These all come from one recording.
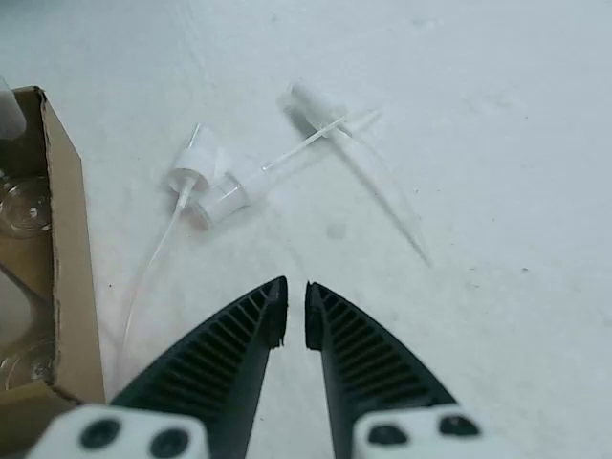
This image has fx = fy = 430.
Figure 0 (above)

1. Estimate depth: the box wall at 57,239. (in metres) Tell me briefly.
It's 0.183 metres away.
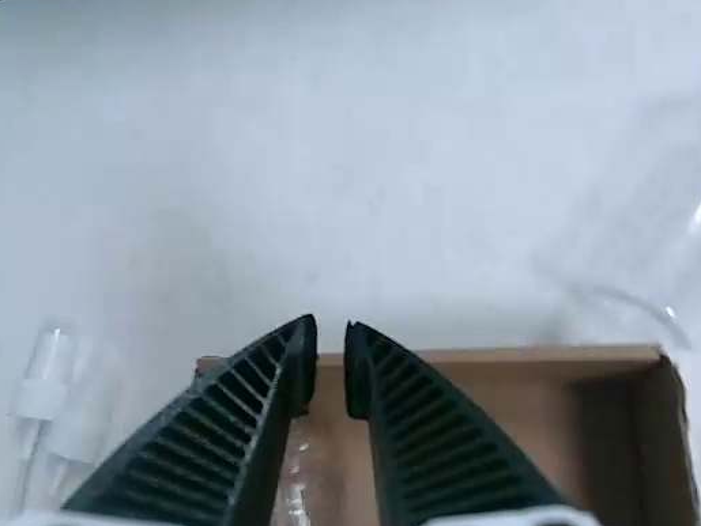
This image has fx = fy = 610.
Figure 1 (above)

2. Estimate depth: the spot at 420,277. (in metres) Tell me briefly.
I'd say 0.263 metres.
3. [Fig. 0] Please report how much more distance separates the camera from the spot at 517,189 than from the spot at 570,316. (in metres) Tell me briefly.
That's about 0.045 metres.
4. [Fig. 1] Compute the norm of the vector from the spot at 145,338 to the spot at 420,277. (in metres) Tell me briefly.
~0.131 metres
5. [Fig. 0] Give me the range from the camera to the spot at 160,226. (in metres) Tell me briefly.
I'd say 0.241 metres.
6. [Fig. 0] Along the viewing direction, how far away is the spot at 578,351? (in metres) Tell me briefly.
I'd estimate 0.213 metres.
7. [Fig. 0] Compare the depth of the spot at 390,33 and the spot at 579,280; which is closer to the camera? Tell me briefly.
The spot at 579,280.
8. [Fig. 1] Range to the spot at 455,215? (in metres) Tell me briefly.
Somewhere near 0.266 metres.
